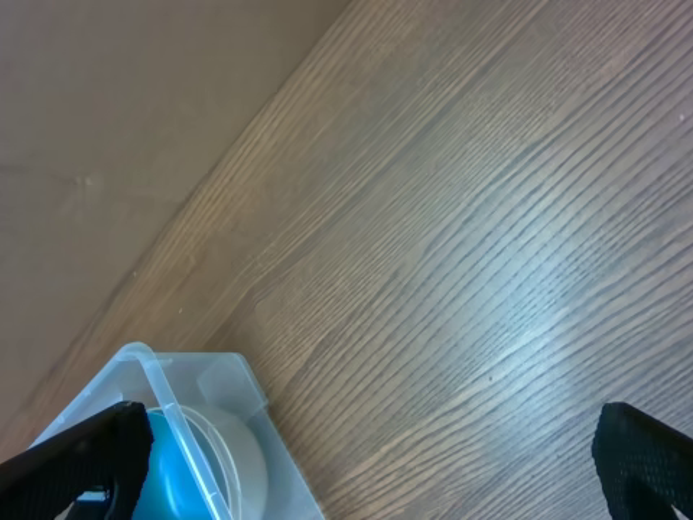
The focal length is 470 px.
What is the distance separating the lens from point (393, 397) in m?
0.441

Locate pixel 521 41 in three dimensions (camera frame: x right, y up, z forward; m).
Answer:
(0.155, 0.193, 0.403)

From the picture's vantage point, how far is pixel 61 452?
0.072 meters

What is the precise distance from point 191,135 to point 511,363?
0.404 meters

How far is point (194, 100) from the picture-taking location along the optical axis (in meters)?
0.488

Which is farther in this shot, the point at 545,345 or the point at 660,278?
the point at 545,345

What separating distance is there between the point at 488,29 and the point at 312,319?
1.071ft

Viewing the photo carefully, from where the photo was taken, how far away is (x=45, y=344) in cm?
65.1

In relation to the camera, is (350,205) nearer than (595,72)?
No

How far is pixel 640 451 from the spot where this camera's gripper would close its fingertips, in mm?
50

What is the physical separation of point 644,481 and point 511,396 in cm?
33.3

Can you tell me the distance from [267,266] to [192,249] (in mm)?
120

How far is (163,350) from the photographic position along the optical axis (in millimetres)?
599

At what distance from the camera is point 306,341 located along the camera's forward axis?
0.493 metres

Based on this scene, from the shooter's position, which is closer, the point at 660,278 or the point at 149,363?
the point at 660,278

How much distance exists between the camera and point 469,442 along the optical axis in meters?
0.403

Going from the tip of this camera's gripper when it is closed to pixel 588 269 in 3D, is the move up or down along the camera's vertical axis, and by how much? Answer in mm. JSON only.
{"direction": "up", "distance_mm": 27}

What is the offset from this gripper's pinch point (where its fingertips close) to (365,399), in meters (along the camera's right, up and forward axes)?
(0.016, -0.101, 0.360)

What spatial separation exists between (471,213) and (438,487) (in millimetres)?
247

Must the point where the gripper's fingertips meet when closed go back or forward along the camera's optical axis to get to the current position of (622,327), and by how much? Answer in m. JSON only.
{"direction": "forward", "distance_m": 0.256}

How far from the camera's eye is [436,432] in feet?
1.372

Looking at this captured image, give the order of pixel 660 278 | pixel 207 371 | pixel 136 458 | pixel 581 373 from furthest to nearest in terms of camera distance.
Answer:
pixel 207 371 > pixel 581 373 > pixel 660 278 > pixel 136 458

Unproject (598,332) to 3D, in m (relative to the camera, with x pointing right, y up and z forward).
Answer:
(0.198, -0.057, 0.359)

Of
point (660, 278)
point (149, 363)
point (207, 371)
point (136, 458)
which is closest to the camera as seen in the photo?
point (136, 458)

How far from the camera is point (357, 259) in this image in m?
0.470

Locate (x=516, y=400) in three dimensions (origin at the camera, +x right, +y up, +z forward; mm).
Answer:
(142, -118, 386)

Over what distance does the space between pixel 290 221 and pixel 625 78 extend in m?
0.337
